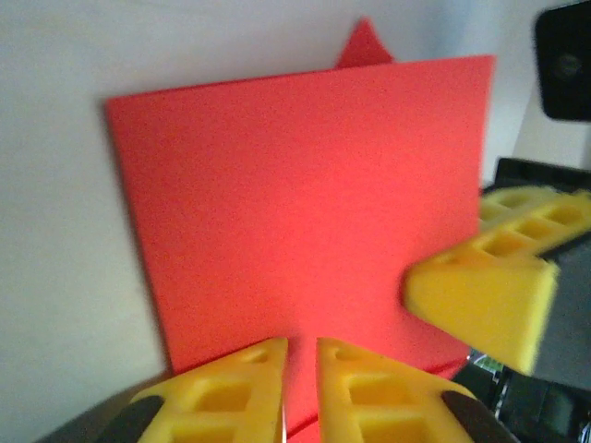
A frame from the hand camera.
> What depth would a depth sensor at the camera report for the point at column 275, row 21?
1: 141mm 2: 71mm 3: 100mm
2
> What depth would a depth sensor at the camera report for the point at column 430, row 40?
1: 139mm 2: 69mm
1
> What depth would a depth sensor at the camera report for the point at column 266, row 358?
1: 80mm 2: 126mm
1
> What depth would a depth sensor at the camera report for the point at column 518, row 57?
1: 210mm 2: 311mm 3: 677mm 4: 458mm
2
> What depth would a depth sensor at the camera report for the point at column 6, row 318?
1: 77mm 2: 19mm 3: 48mm 4: 30mm
3
